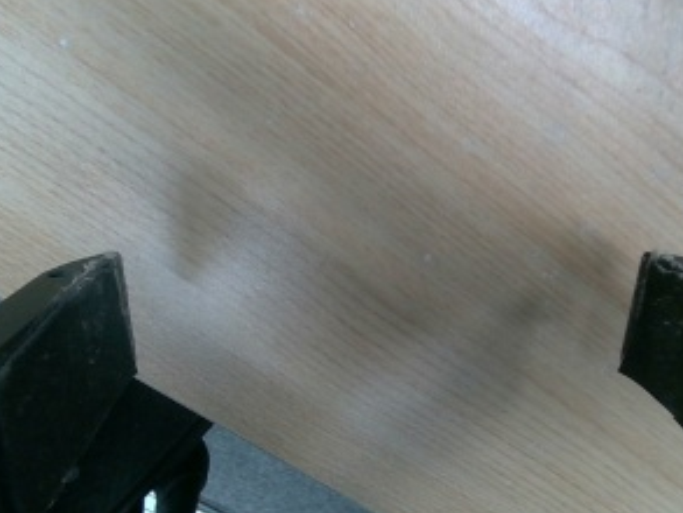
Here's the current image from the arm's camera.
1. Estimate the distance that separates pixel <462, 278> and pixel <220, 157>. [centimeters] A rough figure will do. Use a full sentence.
Going straight from pixel <462, 278> to pixel <220, 157> covers 6 cm.
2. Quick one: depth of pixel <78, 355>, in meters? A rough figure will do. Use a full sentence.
The depth of pixel <78, 355> is 0.07 m.
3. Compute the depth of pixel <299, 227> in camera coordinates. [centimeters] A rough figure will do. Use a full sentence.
Relative to the camera, pixel <299, 227> sits at a depth of 11 cm.
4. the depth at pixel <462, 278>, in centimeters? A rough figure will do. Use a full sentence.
Pixel <462, 278> appears at a camera distance of 11 cm.
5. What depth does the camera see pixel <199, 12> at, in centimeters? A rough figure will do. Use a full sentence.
The range from the camera to pixel <199, 12> is 9 cm.
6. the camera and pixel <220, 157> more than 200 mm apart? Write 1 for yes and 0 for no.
0
